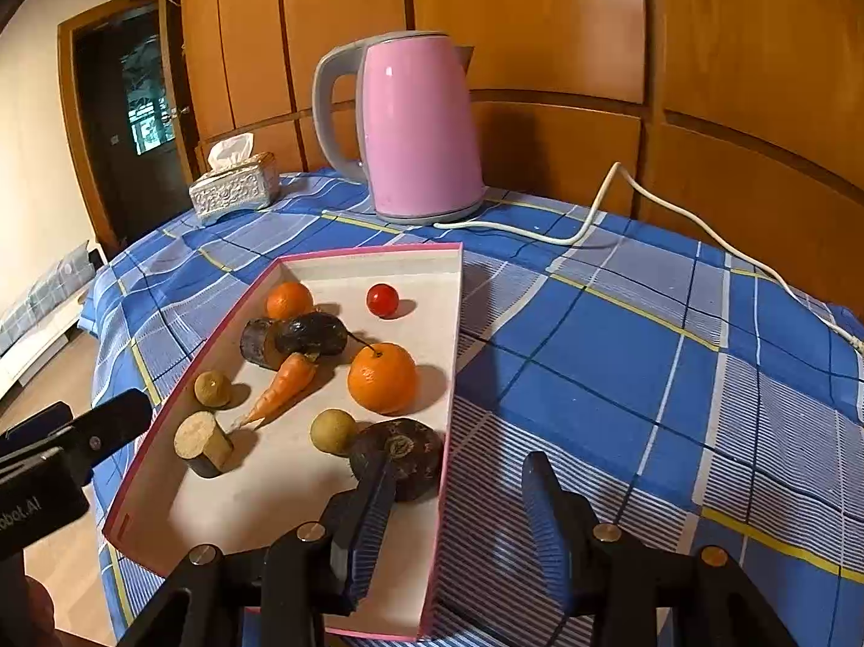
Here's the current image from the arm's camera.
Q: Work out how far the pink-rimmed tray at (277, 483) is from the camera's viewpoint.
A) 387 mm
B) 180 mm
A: B) 180 mm
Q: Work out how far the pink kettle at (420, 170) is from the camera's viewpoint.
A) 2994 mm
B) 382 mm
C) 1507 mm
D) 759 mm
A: B) 382 mm
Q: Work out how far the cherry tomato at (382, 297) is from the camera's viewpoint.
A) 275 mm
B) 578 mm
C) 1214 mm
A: A) 275 mm
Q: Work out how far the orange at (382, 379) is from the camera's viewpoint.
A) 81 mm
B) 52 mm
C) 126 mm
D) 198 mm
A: D) 198 mm
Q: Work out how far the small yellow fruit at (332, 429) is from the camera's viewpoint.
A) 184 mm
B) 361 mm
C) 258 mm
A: A) 184 mm
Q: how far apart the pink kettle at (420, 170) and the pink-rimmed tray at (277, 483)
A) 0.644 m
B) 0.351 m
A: B) 0.351 m
